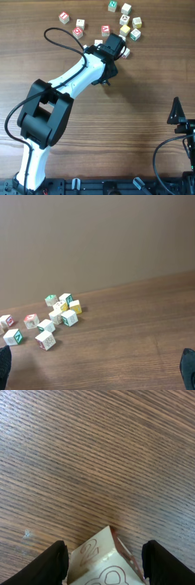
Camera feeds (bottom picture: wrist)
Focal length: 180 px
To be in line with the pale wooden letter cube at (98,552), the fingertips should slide 0.4 centimetres to the left.
